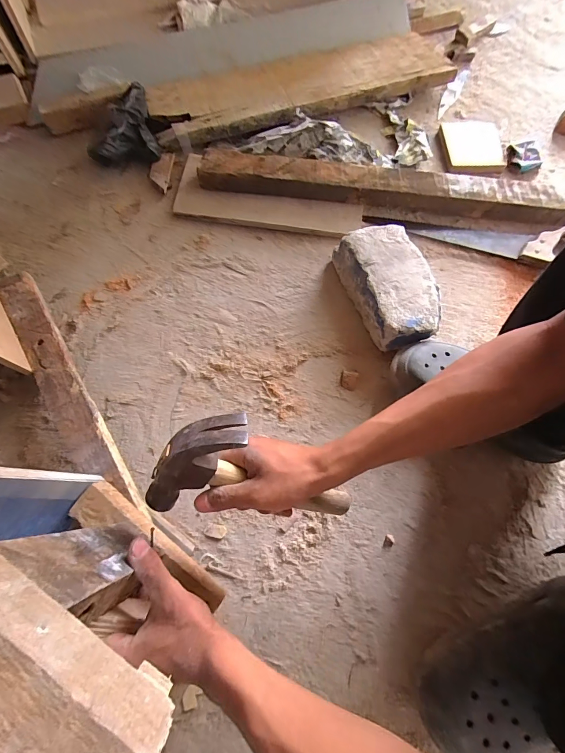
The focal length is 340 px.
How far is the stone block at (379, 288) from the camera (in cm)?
56.9
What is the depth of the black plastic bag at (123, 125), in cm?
68.5
